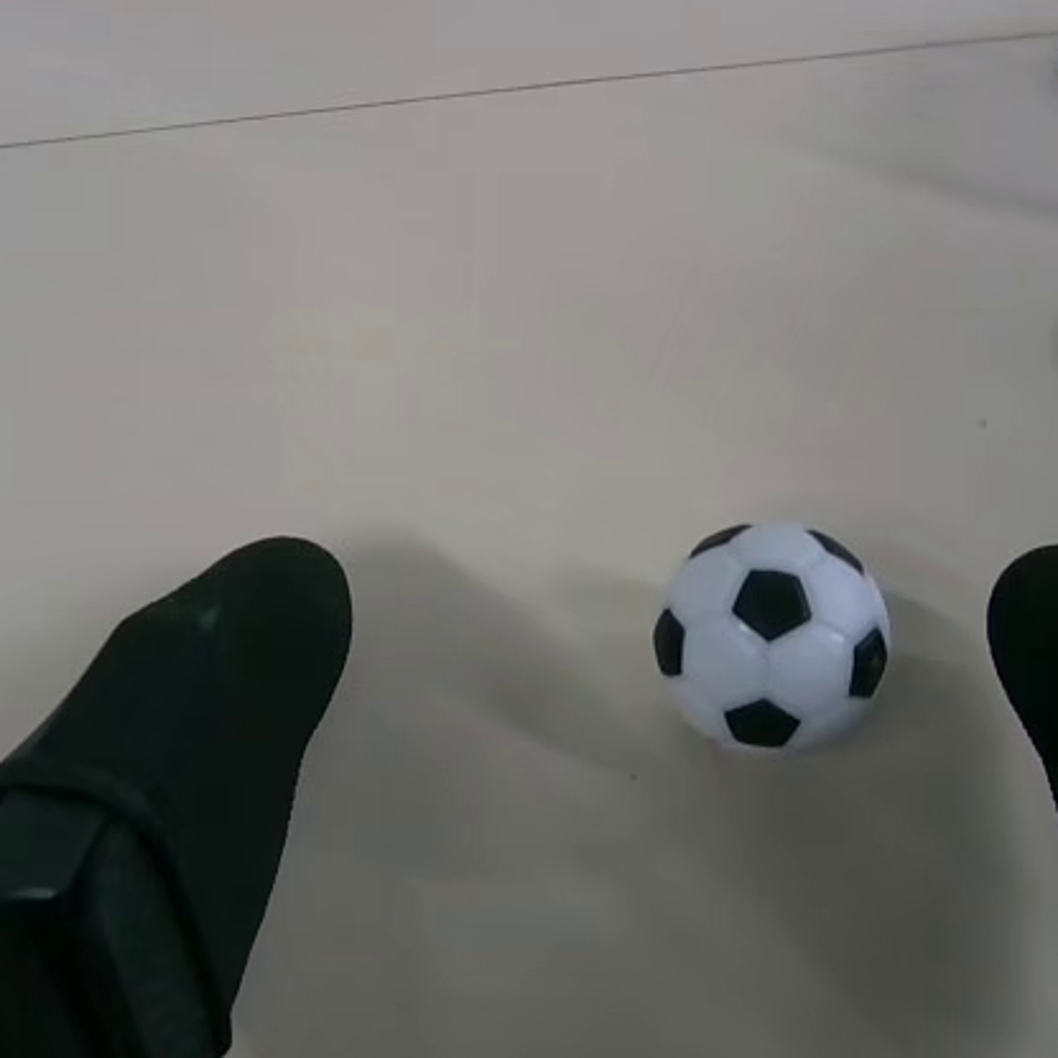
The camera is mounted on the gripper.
Input: Is the small white black-patched soccer ball's width under 0.01 meters?
Output: No
